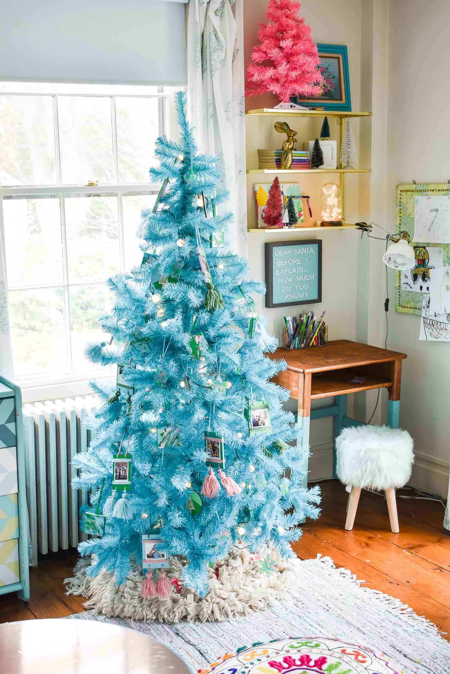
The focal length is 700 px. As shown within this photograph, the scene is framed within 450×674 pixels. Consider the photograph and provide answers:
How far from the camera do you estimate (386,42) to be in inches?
145

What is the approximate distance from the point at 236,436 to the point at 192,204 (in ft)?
2.87

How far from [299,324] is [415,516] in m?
1.11

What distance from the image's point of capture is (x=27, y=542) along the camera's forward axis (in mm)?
2660

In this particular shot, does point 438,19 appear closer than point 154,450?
No

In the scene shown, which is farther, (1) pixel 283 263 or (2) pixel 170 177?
(1) pixel 283 263

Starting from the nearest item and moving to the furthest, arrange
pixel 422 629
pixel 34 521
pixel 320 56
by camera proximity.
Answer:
pixel 422 629, pixel 34 521, pixel 320 56

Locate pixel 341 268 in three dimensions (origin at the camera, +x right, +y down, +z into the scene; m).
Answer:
(0.65, -0.38, 3.87)

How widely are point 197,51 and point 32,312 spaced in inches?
53.2

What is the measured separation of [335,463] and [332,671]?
1.78 meters

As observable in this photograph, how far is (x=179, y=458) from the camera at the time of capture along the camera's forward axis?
8.48ft

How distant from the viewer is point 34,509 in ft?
9.65

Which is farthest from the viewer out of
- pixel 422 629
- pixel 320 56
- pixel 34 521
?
pixel 320 56

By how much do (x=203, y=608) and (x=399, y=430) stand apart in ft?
4.36

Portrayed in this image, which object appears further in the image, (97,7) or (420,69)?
(420,69)

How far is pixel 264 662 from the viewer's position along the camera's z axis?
2.26 m

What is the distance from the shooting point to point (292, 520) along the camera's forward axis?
2877 millimetres

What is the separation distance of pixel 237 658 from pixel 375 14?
312 centimetres

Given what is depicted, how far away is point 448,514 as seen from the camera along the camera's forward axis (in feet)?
10.6

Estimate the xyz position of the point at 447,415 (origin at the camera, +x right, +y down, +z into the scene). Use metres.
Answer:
(1.14, 0.40, 3.59)

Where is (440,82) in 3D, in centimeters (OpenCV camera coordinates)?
(105, -124, 342)

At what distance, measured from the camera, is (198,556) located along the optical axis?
8.40 ft

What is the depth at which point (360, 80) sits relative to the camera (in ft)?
12.3
